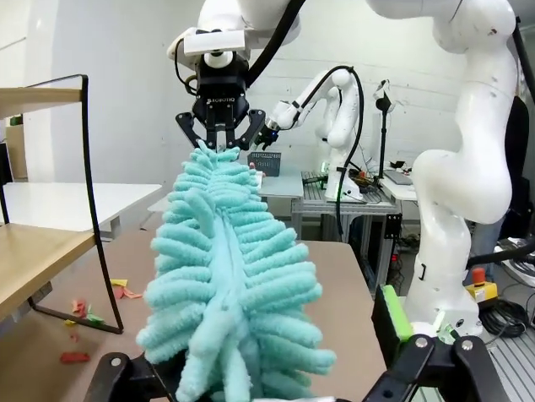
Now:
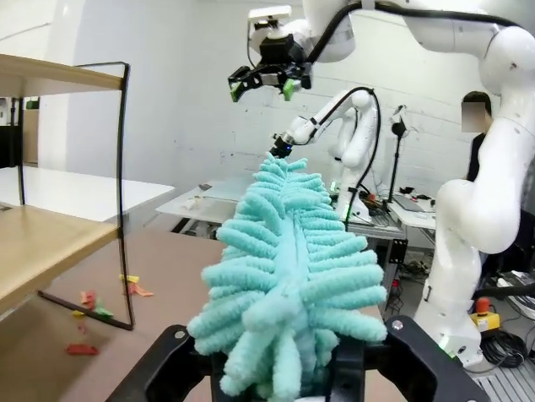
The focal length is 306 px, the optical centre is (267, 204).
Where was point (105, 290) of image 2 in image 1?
[95, 296]
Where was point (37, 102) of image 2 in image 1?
[20, 117]
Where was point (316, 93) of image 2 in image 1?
[298, 76]
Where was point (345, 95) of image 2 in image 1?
[325, 76]
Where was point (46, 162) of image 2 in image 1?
[36, 175]
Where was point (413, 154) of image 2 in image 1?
[401, 127]
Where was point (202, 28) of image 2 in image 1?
[177, 23]
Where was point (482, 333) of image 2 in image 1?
[479, 304]
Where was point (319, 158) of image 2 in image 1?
[306, 140]
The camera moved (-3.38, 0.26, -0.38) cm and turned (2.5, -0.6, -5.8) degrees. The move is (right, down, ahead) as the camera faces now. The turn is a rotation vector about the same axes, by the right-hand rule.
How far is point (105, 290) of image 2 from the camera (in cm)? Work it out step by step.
Match in image 1: (95, 296)
Lens distortion: too large to triangulate
Depth ≈ 47.7 cm
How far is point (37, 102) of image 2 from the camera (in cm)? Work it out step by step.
Match in image 1: (20, 117)
Lens distortion: too large to triangulate
Depth ≈ 155.3 cm
